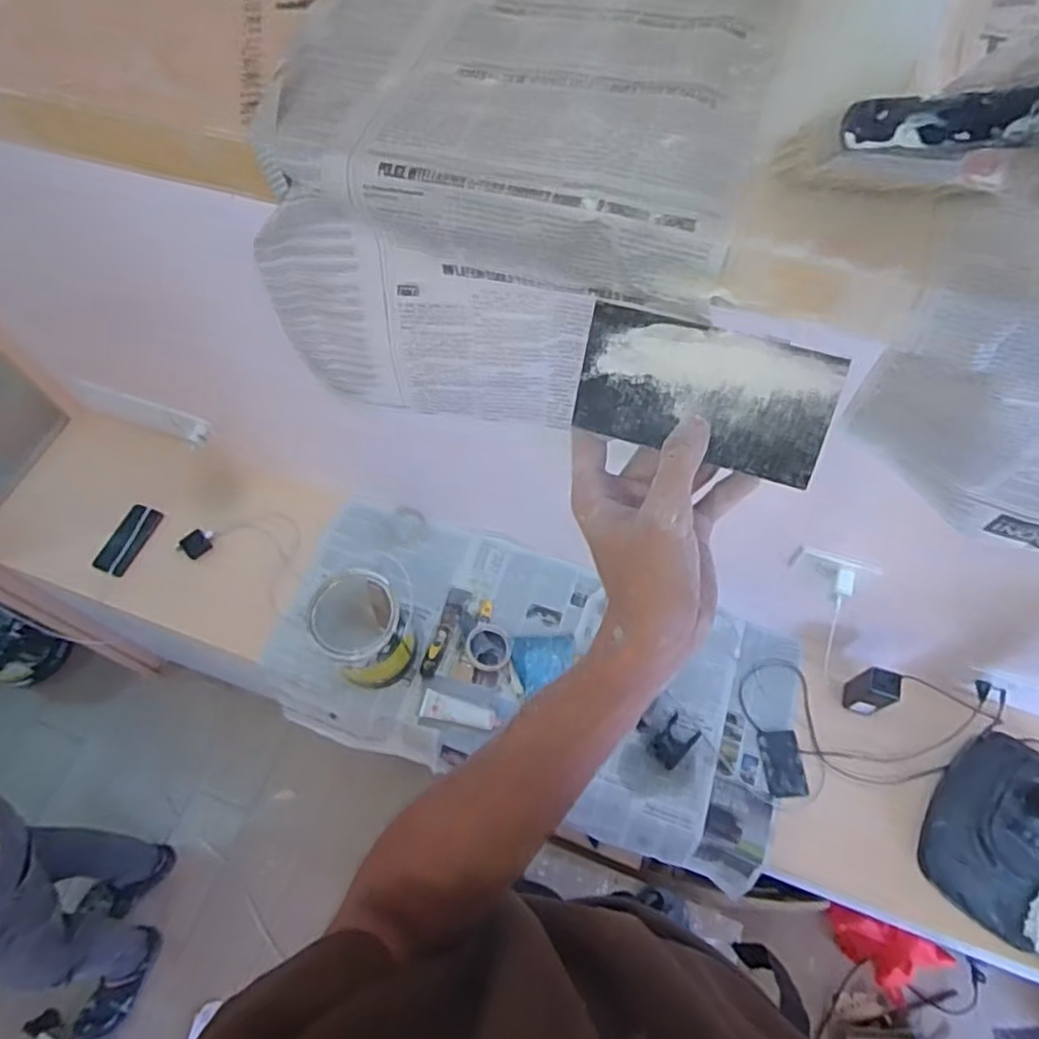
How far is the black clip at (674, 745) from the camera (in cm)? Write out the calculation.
Opposite edges: (700, 729), (664, 769)
Actual size ≈ 9.6 cm
Size in pixels = √((700 − 664)² + (769 − 729)²) = 54 px
Focal length ≈ 680 px
Distance from the camera = focal length × actual size ÷ size in pixels = 680 × 9.6 ÷ 54 = 120.9 cm
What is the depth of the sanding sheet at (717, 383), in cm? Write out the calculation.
Opposite edges: (584, 356), (832, 421)
Actual size ≈ 13.8 cm
Size in pixels = √((832 − 584)² + (421 − 356)²) = 256 px
Distance from the camera = focal length × actual size ÷ size in pixels = 680 × 13.8 ÷ 256 = 36.7 cm
